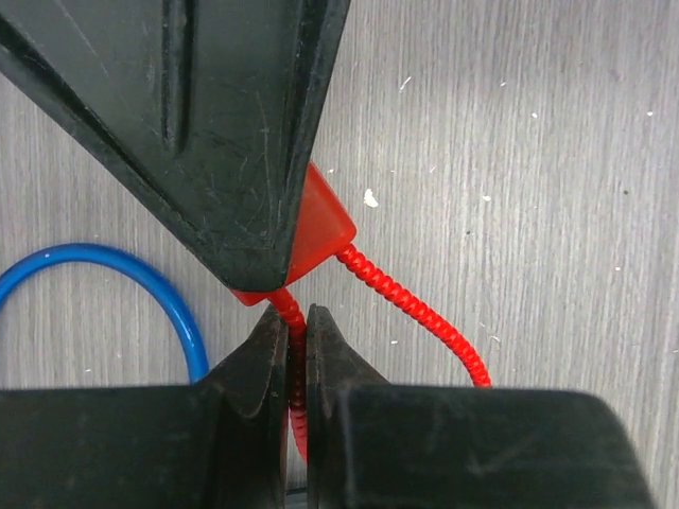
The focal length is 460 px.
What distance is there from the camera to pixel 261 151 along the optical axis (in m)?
0.081

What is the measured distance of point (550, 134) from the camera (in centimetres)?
25.2

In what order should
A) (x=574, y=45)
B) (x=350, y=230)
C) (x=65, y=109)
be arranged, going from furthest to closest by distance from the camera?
(x=574, y=45)
(x=350, y=230)
(x=65, y=109)

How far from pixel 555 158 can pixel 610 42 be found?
6.4 centimetres

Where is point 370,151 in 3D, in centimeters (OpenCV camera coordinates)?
(1.7, -5.8, 26.0)

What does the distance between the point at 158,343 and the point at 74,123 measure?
0.233 metres

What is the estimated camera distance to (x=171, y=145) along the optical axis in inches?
3.02

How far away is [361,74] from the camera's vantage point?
25.7 cm

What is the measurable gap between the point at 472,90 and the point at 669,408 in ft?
0.663

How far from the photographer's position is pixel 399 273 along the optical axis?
264 mm

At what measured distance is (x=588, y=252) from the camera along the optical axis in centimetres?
25.6

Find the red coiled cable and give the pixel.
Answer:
[406, 308]

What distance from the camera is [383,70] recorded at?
0.839 ft

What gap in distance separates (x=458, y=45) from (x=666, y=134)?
116 millimetres

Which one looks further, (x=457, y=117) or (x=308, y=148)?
(x=457, y=117)

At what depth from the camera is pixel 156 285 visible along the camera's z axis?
0.864 feet

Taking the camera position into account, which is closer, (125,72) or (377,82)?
(125,72)

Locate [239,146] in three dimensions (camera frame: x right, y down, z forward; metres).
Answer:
(-0.018, -0.019, 0.080)
